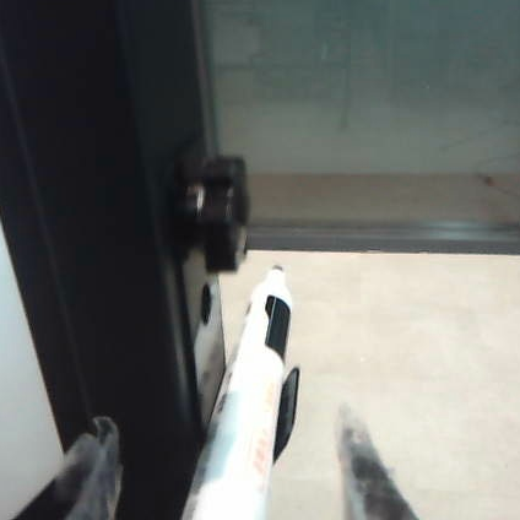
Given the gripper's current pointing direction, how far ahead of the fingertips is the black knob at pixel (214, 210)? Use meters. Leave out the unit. 0.025
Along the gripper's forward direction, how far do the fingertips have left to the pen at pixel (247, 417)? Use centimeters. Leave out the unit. 1.9
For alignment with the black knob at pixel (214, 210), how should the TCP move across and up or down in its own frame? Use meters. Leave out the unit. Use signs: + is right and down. -0.003, -0.031
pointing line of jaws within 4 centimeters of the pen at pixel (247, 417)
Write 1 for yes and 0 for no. 1
